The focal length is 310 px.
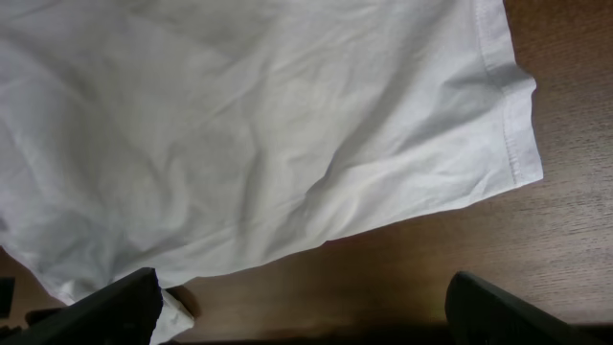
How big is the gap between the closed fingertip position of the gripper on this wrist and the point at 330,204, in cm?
19.3

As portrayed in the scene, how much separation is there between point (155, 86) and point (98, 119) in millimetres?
89

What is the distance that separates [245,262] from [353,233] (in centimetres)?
12.7

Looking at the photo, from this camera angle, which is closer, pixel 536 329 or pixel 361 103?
pixel 536 329

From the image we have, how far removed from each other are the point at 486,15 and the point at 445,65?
0.039 meters

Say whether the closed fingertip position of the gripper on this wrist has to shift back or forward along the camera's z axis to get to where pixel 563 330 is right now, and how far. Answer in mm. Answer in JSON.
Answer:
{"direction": "back", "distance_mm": 35}

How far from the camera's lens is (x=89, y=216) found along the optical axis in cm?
38.5

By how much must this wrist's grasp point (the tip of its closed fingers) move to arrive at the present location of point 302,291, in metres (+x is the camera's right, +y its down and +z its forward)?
(-0.001, 0.094, 0.237)

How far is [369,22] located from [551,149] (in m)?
0.165

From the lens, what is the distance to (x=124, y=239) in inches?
14.99

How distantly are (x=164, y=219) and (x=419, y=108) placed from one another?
291 mm

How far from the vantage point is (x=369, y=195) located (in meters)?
0.276

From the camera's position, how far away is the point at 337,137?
0.266 metres

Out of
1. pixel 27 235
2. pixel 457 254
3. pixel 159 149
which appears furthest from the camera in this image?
pixel 27 235

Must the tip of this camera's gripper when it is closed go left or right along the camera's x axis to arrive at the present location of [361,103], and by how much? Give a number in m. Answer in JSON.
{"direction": "right", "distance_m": 0.047}

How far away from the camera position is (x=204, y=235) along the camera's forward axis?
34.3cm

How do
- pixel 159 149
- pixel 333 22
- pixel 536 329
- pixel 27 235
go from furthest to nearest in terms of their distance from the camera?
pixel 27 235 > pixel 159 149 > pixel 333 22 > pixel 536 329

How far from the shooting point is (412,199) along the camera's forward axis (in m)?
0.267

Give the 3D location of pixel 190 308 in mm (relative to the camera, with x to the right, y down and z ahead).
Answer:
(-143, 172, 389)

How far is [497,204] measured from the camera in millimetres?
250

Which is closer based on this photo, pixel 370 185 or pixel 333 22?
pixel 333 22

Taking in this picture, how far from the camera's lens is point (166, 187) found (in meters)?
0.336

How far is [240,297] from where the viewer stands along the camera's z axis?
0.359 m

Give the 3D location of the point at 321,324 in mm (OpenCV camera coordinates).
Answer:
(19, 168, 339)

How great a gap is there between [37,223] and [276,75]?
397mm

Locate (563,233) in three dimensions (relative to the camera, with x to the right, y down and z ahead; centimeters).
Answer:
(20.5, 4.9, 24.3)

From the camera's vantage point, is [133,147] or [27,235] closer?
[133,147]
